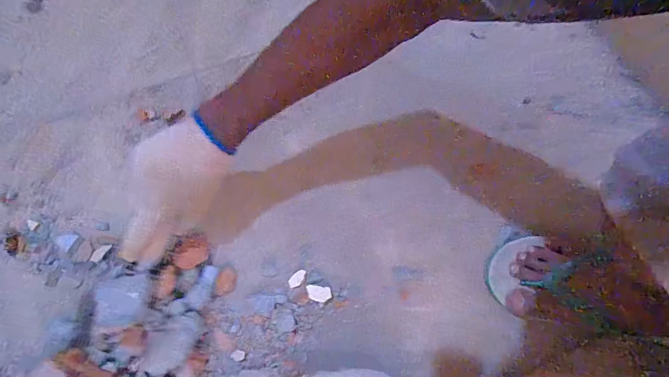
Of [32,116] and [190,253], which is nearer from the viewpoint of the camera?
[190,253]

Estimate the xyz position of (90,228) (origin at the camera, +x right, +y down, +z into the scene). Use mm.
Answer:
(-335, 55, 516)

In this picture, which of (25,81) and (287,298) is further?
(25,81)

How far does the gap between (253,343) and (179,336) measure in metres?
0.09

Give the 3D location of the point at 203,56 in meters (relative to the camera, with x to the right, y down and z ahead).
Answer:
(-0.218, -0.218, 0.624)

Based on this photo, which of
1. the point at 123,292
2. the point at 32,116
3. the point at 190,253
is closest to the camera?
the point at 123,292

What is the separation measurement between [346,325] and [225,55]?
467 mm

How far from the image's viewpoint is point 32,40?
59.9 cm

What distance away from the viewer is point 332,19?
35.4 cm

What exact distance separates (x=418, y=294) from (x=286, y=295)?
178 mm

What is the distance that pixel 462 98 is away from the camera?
0.56 m

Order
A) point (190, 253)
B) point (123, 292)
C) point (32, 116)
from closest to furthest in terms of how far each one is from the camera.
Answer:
point (123, 292) < point (190, 253) < point (32, 116)

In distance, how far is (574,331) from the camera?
48.7 centimetres

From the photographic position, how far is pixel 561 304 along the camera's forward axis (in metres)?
0.50

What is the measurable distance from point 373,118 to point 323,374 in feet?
1.19

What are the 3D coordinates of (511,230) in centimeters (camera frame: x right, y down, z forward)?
(24.8, 5.9, 52.8)

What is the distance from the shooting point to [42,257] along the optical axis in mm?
504

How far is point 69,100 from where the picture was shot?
0.58m

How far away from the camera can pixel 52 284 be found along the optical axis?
1.620 feet

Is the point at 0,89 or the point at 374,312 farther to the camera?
the point at 0,89

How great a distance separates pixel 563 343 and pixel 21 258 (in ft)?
2.38

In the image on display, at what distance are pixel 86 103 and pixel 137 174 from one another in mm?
155

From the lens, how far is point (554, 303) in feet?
1.64
